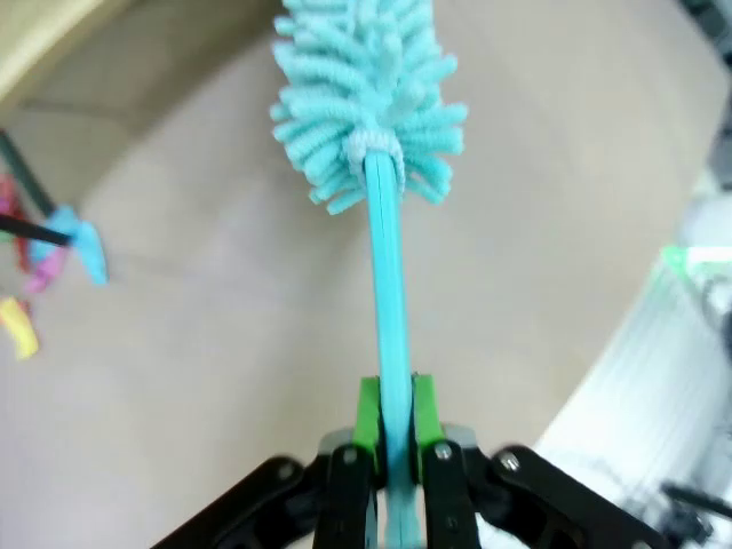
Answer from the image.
Is point <170, 50> farther from the camera than the duster at <368, 93>, or is it the other way around?
=> Point <170, 50>
From the camera's point of view, is point <182, 92> more than 0.1 m away? Return a boolean.
=> True
Would point <535, 267> be more than 0.4 m from the camera in this shot? Return a boolean.
=> False
Distance, the duster at <368, 93> to point <392, 48>? A rough figure will do.
=> 0.02 m
Can you tell how far point <238, 132> is from the camera? A rough figure will do.
=> 0.29 m
Work out how far point <101, 389> is from the camera's viewpoint. A rough figure will do.
=> 0.26 m
Please report the distance between the lens and point <416, 299>. A rough figure will do.
=> 0.31 m
